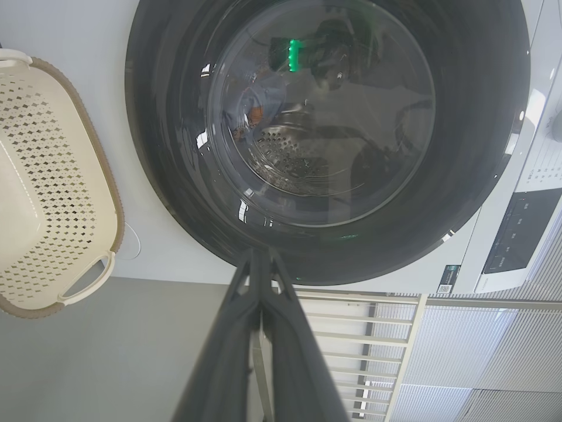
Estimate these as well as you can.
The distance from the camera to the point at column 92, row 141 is 398 millimetres.
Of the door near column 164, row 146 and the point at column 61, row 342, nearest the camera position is the door near column 164, row 146.
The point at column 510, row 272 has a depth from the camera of 464 millimetres.
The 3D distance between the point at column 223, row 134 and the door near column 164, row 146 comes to 88 millimetres.
